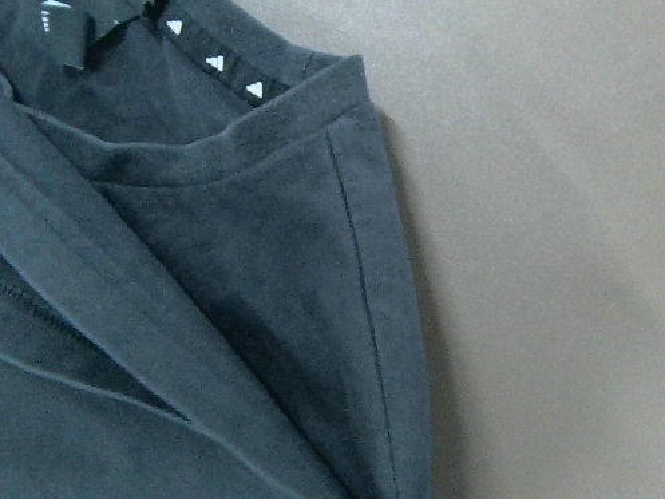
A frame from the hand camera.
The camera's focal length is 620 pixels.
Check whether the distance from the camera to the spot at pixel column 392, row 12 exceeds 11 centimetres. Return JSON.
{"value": true}
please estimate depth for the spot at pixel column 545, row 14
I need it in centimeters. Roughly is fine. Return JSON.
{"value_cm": 20}
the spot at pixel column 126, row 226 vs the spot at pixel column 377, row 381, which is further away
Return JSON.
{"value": "spot at pixel column 126, row 226"}
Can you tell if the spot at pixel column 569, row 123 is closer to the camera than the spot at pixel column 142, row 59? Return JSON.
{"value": true}
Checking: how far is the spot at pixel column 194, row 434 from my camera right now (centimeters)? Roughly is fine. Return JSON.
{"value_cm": 20}
